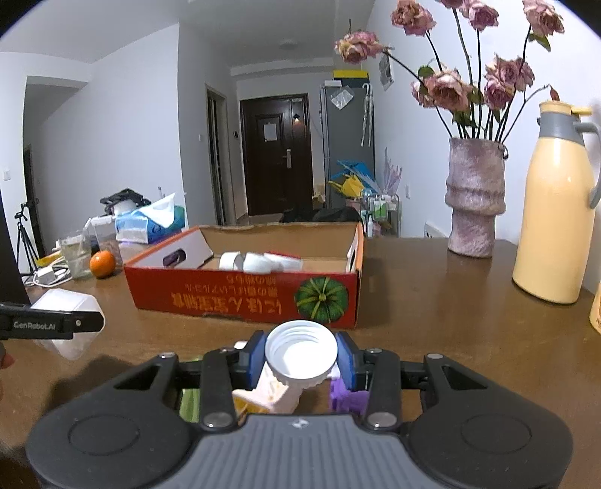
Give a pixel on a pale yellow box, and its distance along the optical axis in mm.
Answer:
[244,404], 187 mm

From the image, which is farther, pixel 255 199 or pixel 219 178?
pixel 255 199

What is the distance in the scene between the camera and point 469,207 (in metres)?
0.459

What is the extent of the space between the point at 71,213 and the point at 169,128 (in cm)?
181.0

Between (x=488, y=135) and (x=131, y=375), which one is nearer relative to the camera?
(x=131, y=375)

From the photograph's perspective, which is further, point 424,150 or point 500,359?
point 424,150

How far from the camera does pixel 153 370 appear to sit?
0.078 metres

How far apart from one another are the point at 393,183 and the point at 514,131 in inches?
62.21

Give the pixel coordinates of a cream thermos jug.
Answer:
(556, 211)

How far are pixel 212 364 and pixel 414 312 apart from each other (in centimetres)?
30.1

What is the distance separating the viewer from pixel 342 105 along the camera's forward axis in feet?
8.542

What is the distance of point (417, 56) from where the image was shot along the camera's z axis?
1138 millimetres

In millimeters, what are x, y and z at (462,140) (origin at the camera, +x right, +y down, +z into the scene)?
(308, -251, 427)

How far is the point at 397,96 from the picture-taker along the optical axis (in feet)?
5.557

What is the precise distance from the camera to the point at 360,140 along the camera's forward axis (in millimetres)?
2756

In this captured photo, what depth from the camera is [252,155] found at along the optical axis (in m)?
4.460

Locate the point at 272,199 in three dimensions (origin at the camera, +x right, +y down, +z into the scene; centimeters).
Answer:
(-51.1, -124.5, 474.1)

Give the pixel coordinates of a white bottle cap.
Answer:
(301, 350)

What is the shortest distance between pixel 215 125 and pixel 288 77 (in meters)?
1.579

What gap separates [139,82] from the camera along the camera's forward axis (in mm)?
2112
